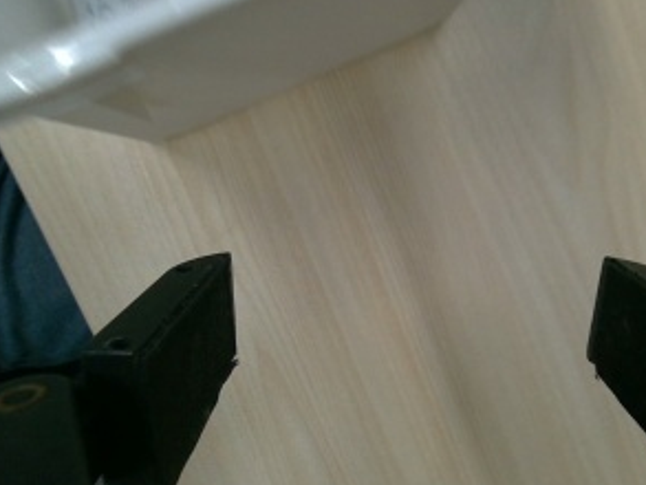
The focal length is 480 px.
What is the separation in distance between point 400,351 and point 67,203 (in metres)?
0.172

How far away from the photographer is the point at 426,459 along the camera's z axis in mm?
249

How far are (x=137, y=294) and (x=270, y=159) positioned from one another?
0.292 feet

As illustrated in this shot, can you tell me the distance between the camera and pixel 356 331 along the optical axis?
23.9 centimetres

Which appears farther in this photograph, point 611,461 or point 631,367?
point 611,461

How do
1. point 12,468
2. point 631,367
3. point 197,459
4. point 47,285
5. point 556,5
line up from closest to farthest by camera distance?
point 12,468
point 631,367
point 556,5
point 197,459
point 47,285

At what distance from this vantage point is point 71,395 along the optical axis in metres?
0.064

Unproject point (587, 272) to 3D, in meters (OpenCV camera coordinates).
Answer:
(0.138, 0.015, 0.237)

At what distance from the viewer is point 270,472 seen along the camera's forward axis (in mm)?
248

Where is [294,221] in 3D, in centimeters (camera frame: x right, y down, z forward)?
(-1.3, -1.0, 23.2)

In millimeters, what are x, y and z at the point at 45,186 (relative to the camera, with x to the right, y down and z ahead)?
(-124, -25, 227)

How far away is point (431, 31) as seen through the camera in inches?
8.74

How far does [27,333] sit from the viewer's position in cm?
31.7

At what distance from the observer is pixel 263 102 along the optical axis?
22.5cm

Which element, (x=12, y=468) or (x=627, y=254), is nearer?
(x=12, y=468)

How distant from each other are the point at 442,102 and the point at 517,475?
20.2 centimetres

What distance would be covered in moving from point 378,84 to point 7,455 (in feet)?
0.673

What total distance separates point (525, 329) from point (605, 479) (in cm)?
10.3

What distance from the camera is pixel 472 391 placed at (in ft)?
0.804

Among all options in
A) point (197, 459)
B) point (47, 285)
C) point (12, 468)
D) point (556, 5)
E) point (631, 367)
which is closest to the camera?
point (12, 468)

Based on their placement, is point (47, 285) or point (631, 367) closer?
point (631, 367)

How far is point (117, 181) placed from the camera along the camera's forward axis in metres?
0.228

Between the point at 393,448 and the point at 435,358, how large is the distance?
53mm
